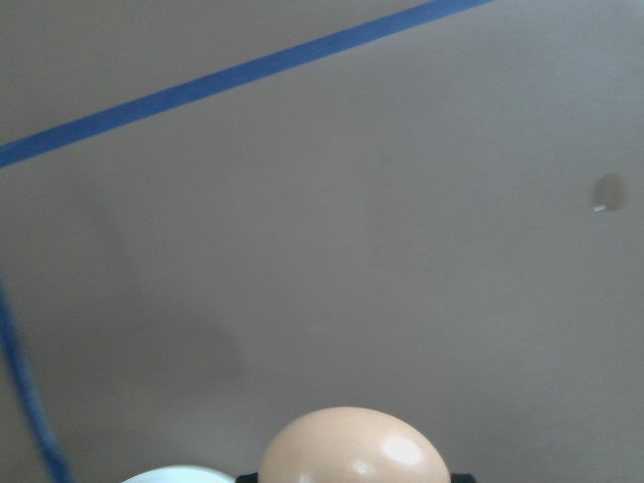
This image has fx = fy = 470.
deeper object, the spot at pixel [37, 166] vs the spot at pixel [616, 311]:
The spot at pixel [616, 311]
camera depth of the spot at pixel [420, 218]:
24.6 centimeters
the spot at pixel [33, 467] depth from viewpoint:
22.3 centimeters
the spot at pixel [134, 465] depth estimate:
22.8 centimeters
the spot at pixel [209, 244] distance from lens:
23.3 centimeters
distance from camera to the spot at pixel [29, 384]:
22.3 centimeters
